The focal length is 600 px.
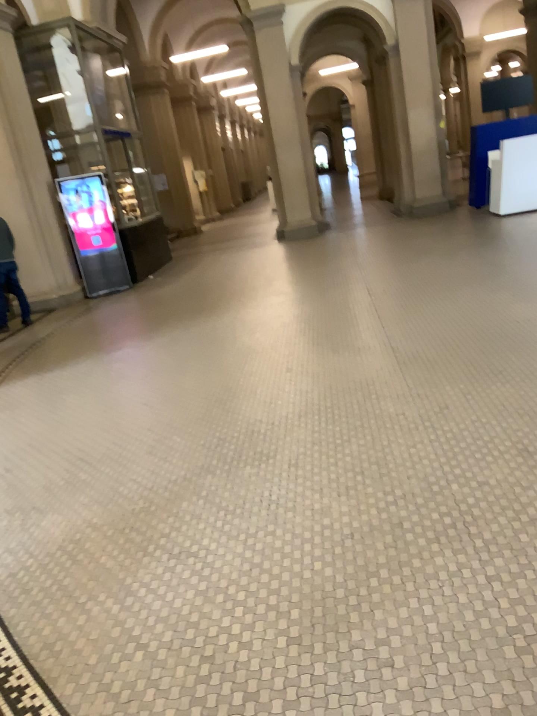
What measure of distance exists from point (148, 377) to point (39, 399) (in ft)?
2.89

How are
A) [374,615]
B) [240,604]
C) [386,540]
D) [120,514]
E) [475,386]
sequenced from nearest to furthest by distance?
[374,615], [240,604], [386,540], [120,514], [475,386]

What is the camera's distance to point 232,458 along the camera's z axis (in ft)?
10.4

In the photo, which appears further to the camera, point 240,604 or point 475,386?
point 475,386

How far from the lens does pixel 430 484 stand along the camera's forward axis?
8.53 ft

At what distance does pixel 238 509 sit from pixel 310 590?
26.2 inches

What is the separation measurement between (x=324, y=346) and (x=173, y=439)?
161 cm

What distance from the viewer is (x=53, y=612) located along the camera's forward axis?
7.36 ft

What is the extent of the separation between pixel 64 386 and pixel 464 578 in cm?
382

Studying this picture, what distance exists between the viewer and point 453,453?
282cm

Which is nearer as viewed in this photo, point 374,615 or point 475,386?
point 374,615

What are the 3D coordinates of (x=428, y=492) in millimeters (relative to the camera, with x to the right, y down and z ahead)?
(674, 580, 2543)

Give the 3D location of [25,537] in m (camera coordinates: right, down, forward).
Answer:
(-1.15, 0.85, 2.81)

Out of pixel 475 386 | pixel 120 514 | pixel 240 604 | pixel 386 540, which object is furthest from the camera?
pixel 475 386

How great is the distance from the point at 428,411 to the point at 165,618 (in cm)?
183

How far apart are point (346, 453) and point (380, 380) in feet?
3.16

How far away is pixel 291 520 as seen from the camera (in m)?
2.53

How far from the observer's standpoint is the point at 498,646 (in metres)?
1.74

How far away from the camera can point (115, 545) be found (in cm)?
259

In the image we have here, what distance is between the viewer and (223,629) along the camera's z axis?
6.55 ft

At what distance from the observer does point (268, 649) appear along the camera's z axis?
1.88 metres

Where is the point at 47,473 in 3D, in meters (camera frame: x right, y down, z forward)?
(-1.28, 0.67, 3.45)
